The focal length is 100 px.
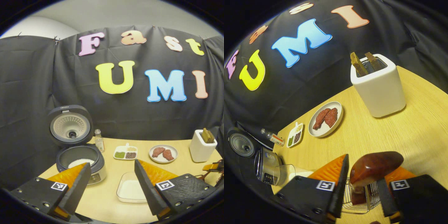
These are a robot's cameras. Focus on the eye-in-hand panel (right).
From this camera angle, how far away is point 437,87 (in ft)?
0.662

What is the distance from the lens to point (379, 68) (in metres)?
0.204

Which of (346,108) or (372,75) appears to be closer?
(372,75)

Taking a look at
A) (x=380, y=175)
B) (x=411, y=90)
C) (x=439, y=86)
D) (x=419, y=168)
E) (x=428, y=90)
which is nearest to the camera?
(x=380, y=175)

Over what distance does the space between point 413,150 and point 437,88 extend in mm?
266

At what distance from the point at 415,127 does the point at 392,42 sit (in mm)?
685

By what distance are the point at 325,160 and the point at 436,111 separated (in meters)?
0.397

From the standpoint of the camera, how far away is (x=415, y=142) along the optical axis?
171mm

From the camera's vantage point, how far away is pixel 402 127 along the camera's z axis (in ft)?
0.723

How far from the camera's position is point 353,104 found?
42.8cm

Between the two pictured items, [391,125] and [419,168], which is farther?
[391,125]

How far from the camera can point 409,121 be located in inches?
8.49

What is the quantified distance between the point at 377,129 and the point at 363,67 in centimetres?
20.7

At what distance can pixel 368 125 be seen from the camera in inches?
12.02

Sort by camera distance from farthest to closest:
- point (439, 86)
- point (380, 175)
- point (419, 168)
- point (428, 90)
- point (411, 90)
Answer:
point (439, 86)
point (411, 90)
point (428, 90)
point (419, 168)
point (380, 175)

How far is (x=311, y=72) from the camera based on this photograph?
60.9cm

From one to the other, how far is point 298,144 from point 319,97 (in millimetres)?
391

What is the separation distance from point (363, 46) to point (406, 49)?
1.082 feet

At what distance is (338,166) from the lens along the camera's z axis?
0.099m

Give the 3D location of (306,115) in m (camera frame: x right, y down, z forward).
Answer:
(-0.212, 0.022, 0.686)

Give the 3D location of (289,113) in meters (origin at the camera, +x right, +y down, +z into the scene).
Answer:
(-0.403, 0.011, 0.799)

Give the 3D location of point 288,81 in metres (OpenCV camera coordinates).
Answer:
(-0.355, -0.239, 0.630)

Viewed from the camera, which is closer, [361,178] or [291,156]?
[361,178]
